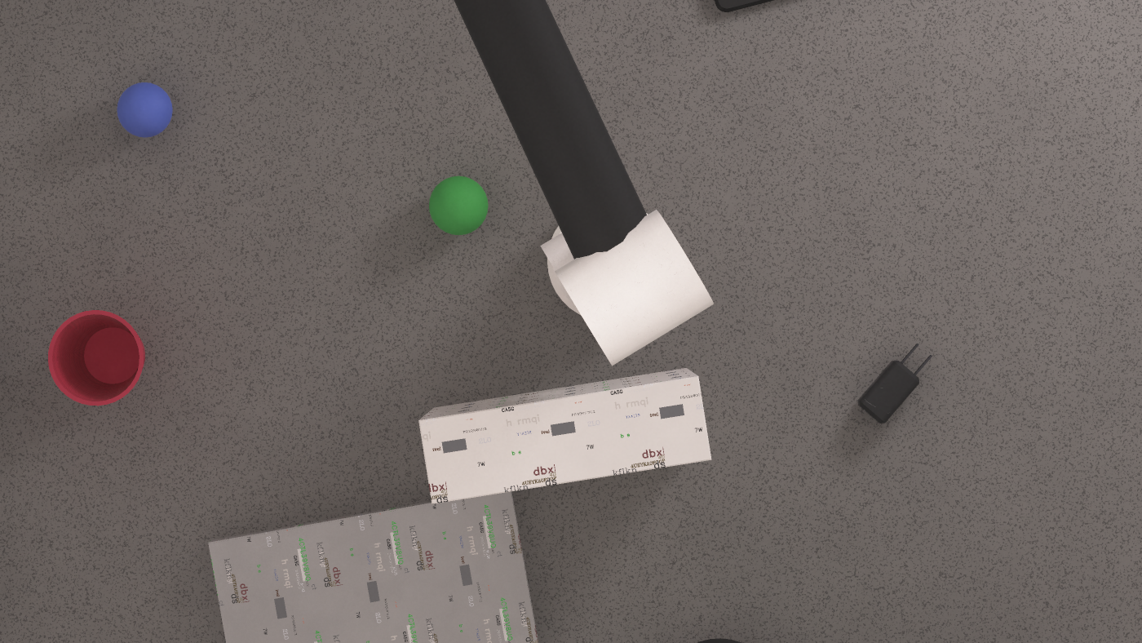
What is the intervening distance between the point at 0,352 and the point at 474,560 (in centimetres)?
37.8

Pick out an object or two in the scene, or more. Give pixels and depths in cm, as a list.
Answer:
- ball (458, 205): 274.1 cm

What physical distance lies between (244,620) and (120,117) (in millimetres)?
373

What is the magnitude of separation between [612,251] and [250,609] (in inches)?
22.84

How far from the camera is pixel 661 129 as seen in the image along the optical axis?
2784 millimetres

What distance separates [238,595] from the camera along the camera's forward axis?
2.760 meters

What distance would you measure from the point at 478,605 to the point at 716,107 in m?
0.400

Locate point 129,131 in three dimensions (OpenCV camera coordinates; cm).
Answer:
(-31.8, -13.7, 276.0)

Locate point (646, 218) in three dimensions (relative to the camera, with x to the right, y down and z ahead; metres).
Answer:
(0.046, -0.062, 2.317)

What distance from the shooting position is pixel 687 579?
2.786 metres

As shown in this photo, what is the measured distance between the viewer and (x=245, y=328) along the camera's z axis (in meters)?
2.785

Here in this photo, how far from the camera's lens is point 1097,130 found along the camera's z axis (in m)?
2.783

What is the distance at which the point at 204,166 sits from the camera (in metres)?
2.784

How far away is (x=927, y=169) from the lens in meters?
2.784

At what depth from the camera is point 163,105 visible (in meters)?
2.751
